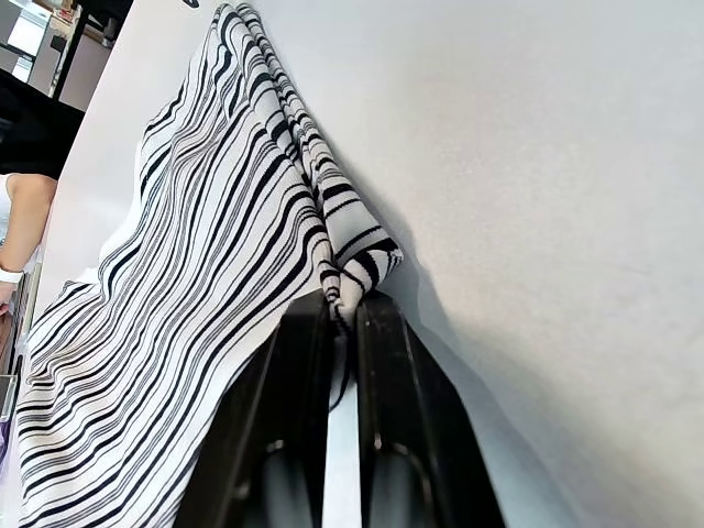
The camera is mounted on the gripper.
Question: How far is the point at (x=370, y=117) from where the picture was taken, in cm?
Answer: About 12.0 centimeters.

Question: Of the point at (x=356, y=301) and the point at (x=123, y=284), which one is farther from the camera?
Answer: The point at (x=123, y=284).

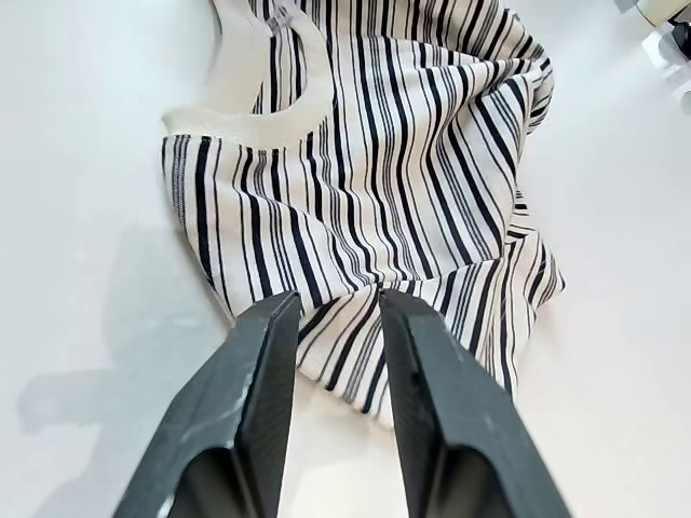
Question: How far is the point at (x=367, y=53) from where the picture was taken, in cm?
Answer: About 21.6 centimeters.

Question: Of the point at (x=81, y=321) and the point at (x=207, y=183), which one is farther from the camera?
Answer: The point at (x=207, y=183).

